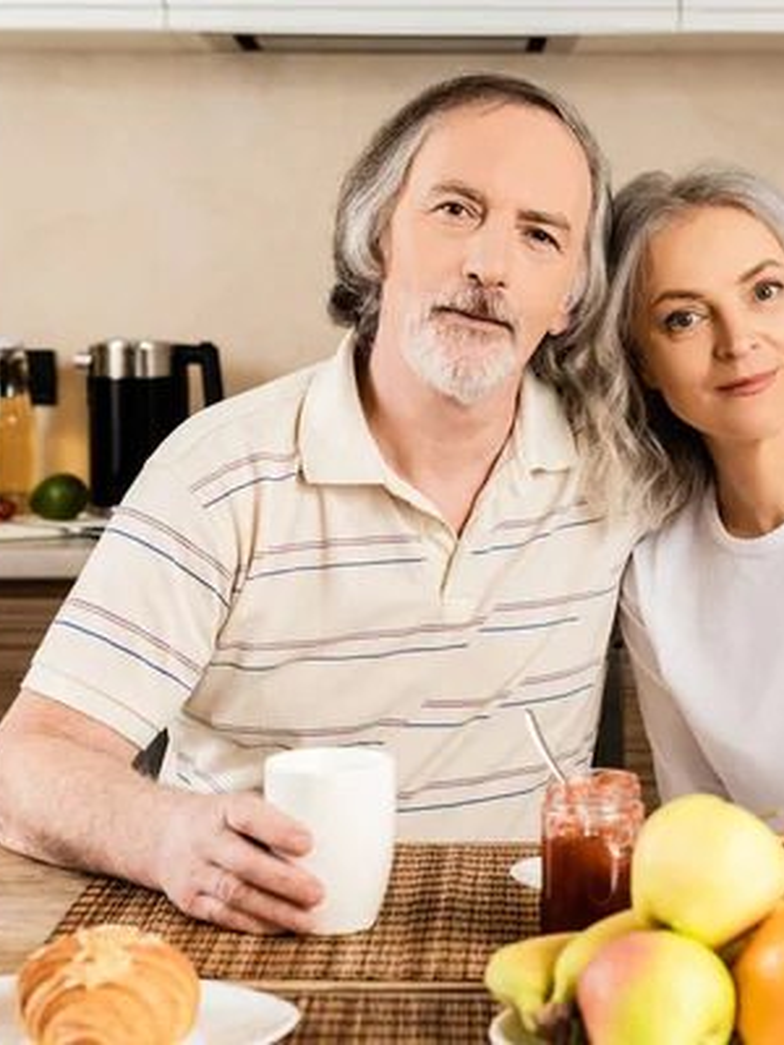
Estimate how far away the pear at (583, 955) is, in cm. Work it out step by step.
Endpoints: (549, 1004), (643, 917)
Actual size ~ 6.9 cm
Size in the image = sqrt((643 - 549)**2 + (1004 - 917)**2) = 128 px
Focal length ~ 2080 px
Depth = focal length * actual size / size in the image = 2080 * 6.9 / 128 = 112.1 cm
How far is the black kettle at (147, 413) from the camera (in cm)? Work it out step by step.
Endpoints: (105, 340), (105, 512)
Actual size ~ 26.3 cm
Size in the image = 512 - 340 = 172 px
Depth = focal length * actual size / size in the image = 2080 * 26.3 / 172 = 318.0 cm
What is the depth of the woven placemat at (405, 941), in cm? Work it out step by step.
Endpoints: (63, 917), (537, 917)
Actual size ~ 31.7 cm
Size in the image = 537 - 63 = 474 px
Depth = focal length * actual size / size in the image = 2080 * 31.7 / 474 = 139.1 cm
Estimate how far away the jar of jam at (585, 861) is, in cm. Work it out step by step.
Endpoints: (593, 769), (592, 924)
Actual size ~ 10.0 cm
Size in the image = sqrt((593 - 592)**2 + (924 - 769)**2) = 155 px
Depth = focal length * actual size / size in the image = 2080 * 10.0 / 155 = 134.2 cm
